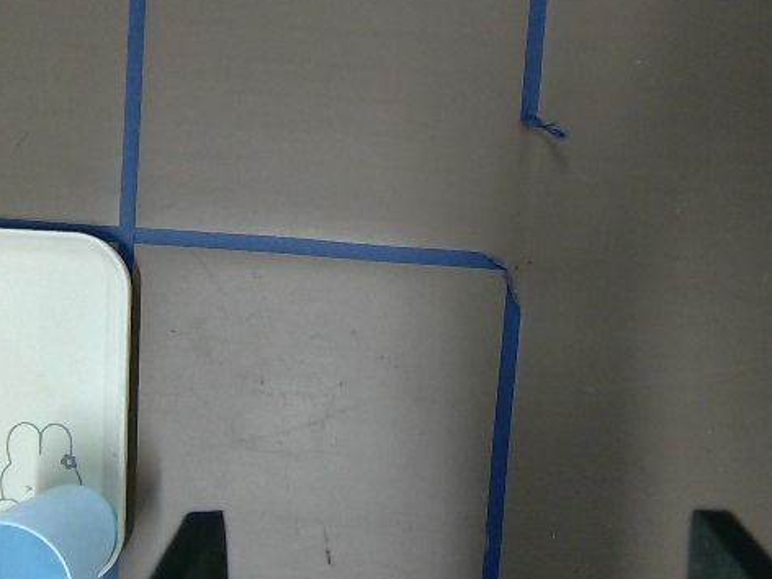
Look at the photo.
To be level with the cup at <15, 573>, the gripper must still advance 27.4 cm.
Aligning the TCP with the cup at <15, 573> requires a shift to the left.
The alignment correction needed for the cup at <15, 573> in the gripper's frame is 24.9 cm to the left and 16.6 cm down.
